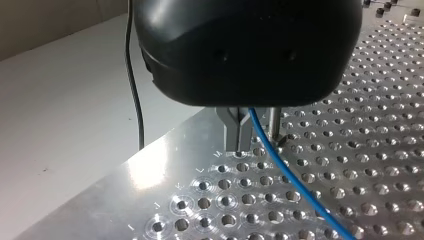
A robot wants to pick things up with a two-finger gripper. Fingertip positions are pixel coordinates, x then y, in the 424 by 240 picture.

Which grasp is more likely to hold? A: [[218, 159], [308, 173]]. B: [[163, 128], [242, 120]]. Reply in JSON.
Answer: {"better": "A", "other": "misses"}

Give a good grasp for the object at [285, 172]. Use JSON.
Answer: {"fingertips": [[241, 145], [297, 169]]}

